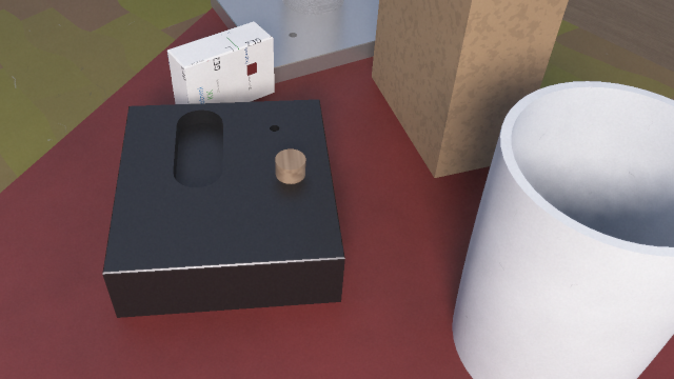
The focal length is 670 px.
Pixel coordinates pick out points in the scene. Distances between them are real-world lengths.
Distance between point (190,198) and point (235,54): 11 centimeters
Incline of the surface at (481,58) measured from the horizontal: 90 degrees
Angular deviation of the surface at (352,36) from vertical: 90 degrees
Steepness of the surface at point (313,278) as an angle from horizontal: 90 degrees
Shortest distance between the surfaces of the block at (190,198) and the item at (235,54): 2 centimeters
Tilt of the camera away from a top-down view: 45 degrees
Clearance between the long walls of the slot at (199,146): 2 centimeters
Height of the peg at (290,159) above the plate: 1 centimeter
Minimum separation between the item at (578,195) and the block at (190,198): 5 centimeters
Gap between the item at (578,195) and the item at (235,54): 17 centimeters
